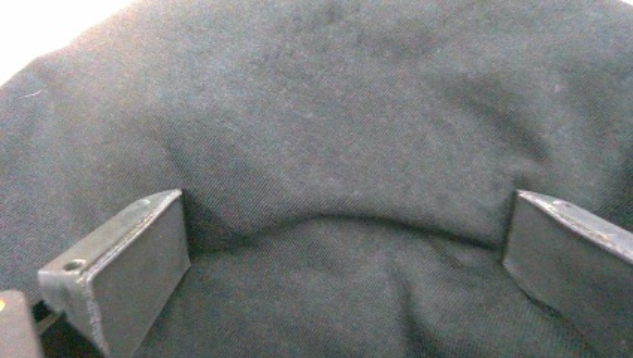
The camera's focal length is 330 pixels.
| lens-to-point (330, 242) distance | 3.6 inches |
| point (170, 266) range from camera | 3.2 inches |
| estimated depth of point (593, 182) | 3.6 inches |
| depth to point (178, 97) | 3.8 inches |
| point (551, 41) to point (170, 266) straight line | 5.3 inches |
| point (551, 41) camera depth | 4.1 inches |
